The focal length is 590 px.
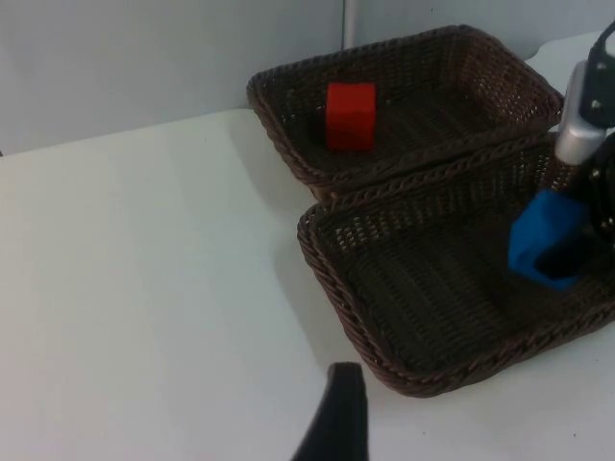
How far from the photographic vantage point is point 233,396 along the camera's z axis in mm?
461

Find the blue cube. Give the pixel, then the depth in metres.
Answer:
[545,248], 0.445 metres

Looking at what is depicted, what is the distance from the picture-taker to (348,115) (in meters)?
0.58

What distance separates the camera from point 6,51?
567 mm

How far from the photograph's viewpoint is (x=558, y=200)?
0.46 meters

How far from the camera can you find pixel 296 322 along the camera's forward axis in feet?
1.66

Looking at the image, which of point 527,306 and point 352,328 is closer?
point 352,328

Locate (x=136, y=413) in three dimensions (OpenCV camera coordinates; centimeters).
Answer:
(-13.3, 13.1, 45.2)

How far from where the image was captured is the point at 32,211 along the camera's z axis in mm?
594

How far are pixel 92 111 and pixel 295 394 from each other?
38.9 cm

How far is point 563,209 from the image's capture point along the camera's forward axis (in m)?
0.45

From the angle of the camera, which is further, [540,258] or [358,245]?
[358,245]

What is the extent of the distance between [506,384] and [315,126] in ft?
1.11

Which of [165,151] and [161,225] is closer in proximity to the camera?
[161,225]

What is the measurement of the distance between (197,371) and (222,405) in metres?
0.04

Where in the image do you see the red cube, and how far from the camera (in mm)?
(351, 115), 585 mm

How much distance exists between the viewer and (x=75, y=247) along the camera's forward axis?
0.56m

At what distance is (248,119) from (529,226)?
1.178 feet

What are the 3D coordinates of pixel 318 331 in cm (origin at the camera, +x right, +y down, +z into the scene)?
(0.6, 7.7, 49.9)
